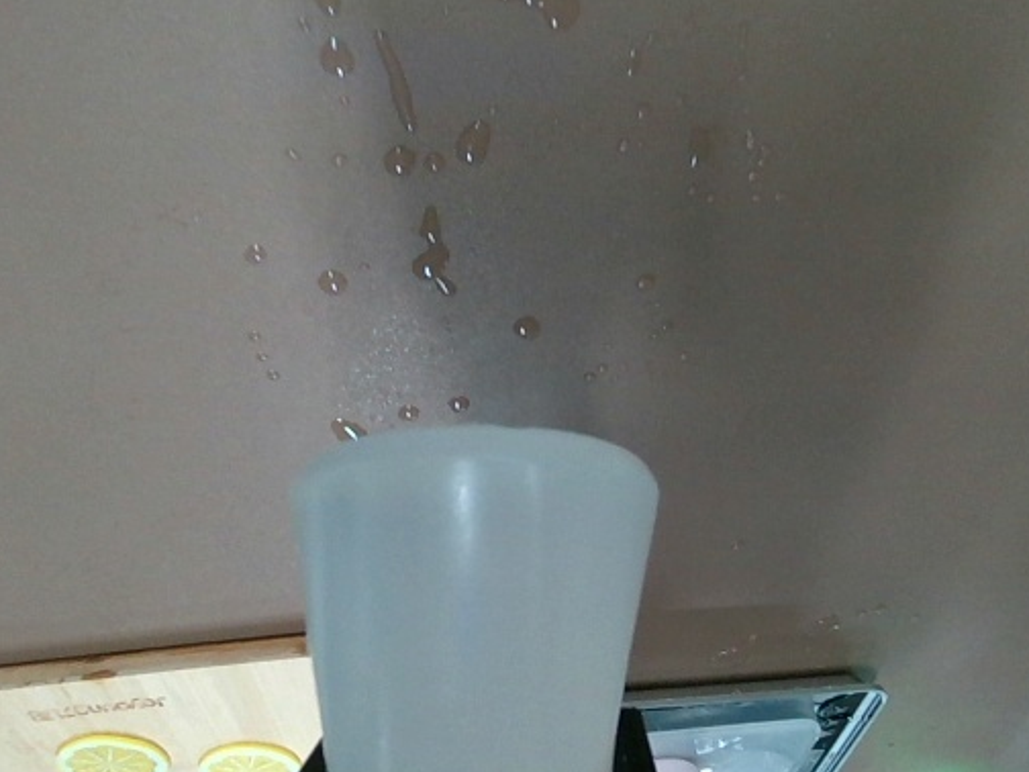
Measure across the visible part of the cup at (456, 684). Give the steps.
Physical size ≈ 5.3 cm
Edge pixels: (317, 684), (623, 684)
Size in pixels = 623 - 317 = 306 px
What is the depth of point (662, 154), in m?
0.27
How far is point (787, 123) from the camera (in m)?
0.27
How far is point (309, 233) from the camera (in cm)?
27.5
